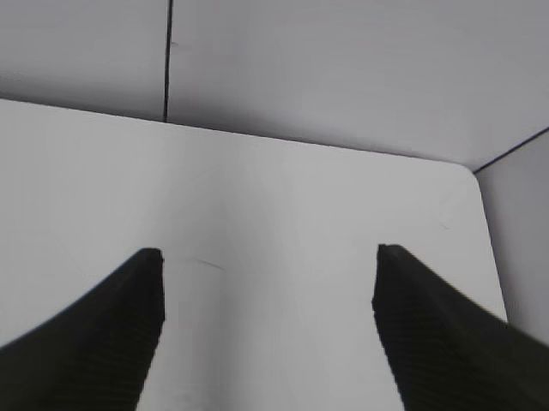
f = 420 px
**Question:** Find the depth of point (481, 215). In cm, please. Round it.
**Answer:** roughly 47 centimeters

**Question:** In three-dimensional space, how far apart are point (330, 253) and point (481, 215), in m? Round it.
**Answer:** roughly 0.19 meters

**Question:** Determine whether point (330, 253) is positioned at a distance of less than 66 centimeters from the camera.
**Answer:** yes

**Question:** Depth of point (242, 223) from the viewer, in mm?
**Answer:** roughly 402 millimeters

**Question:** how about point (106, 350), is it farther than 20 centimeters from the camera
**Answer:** no

